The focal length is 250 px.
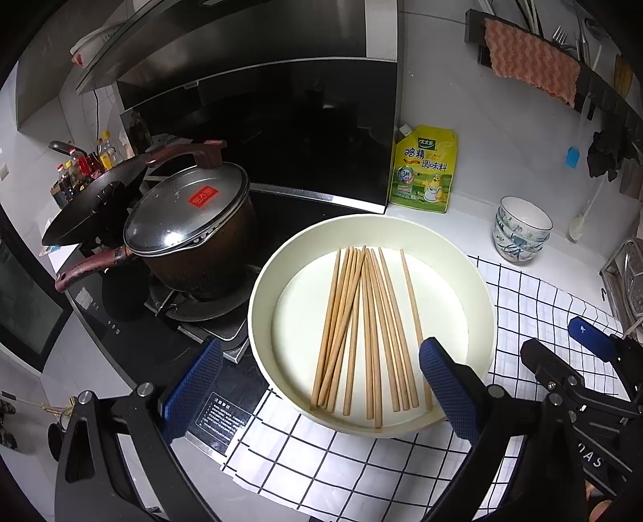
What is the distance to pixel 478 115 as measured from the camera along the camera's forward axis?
316 millimetres

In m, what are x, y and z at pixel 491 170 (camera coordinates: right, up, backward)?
(0.342, 0.200, -0.379)

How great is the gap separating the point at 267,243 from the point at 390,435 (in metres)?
0.353

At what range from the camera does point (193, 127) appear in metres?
0.487

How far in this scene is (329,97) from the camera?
342 millimetres

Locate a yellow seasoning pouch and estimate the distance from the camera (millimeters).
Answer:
[425,172], 432 millimeters

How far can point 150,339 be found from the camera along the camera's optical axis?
0.323 m

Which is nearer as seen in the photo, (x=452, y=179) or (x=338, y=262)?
(x=338, y=262)

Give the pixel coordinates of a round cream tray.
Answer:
[477,281]

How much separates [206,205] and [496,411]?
0.294 metres

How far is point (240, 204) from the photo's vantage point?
27.1 centimetres

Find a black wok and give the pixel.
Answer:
[92, 200]

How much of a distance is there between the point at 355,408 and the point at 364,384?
0.102 ft

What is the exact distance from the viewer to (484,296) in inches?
10.15

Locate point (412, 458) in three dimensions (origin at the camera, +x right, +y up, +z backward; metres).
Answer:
(0.106, -0.219, -0.208)

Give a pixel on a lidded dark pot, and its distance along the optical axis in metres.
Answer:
[192,236], 0.233 metres

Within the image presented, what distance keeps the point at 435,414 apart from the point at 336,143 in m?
0.440

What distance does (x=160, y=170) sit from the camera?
29.63 inches

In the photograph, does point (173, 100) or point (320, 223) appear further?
point (173, 100)

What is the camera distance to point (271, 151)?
1.555 feet

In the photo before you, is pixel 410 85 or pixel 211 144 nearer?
pixel 211 144
